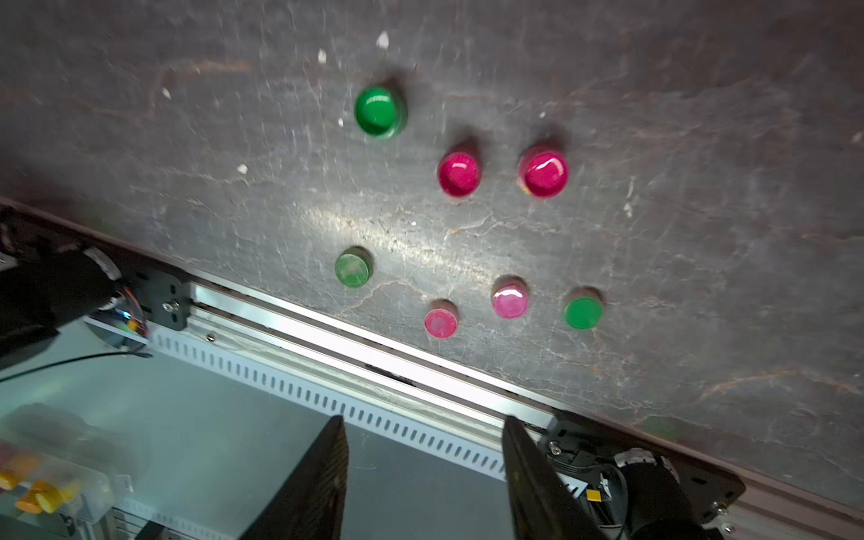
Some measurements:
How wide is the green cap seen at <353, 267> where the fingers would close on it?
3.8 centimeters
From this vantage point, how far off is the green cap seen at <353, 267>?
27.9 centimeters
